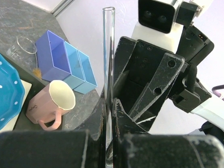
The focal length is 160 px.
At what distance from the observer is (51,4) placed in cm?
80.6

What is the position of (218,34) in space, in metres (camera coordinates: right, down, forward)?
(0.405, -0.190, 0.590)

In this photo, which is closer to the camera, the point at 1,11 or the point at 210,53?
the point at 1,11

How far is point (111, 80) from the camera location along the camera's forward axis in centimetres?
11.4

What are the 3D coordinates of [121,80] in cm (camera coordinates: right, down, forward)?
(1.2, -0.5, 18.6)

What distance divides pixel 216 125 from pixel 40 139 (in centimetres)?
42.4

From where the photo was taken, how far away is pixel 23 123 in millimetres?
378

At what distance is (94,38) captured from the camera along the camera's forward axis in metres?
0.815

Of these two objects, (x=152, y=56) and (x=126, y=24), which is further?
(x=126, y=24)

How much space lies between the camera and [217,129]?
39.2 centimetres

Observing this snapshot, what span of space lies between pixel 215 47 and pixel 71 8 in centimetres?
71.4

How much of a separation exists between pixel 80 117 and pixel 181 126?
464mm

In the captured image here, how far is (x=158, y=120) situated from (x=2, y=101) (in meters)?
0.644

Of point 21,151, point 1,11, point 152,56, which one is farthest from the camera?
point 1,11

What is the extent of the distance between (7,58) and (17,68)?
0.032 metres

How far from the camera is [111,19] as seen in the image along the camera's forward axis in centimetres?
8.7

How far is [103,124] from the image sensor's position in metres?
0.091

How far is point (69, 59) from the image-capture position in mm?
674

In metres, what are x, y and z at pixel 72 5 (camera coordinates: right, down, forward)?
(-0.211, -0.418, 0.835)

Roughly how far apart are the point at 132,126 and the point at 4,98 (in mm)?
323

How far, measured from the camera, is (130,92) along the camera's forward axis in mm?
194

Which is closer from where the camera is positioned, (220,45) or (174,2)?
(174,2)

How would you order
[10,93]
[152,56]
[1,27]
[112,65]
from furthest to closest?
[1,27]
[10,93]
[152,56]
[112,65]
